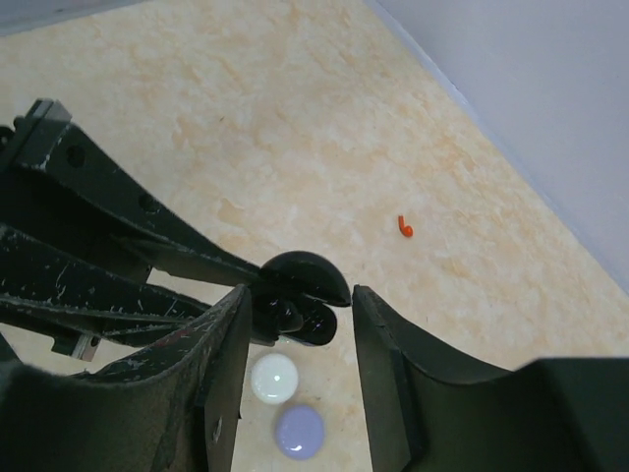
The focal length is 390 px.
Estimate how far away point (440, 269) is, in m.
0.527
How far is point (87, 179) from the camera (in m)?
0.138
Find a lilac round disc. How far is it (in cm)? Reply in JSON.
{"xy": [300, 432], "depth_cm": 37.3}
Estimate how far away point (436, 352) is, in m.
0.082
